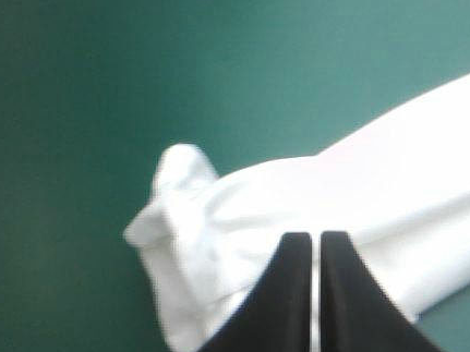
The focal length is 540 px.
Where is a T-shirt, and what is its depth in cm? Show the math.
Pixel: (460, 177)
Endpoints: (393, 111), (448, 294)
Apparent size = sqrt((448 - 393)^2 + (294 - 111)^2) = 191 px
True size: about 13.0 cm
Depth = focal length * true size / apparent size = 540 * 13.0 / 191 = 36.8 cm
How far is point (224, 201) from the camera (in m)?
0.362
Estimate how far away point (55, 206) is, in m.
0.386
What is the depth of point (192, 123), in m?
0.407
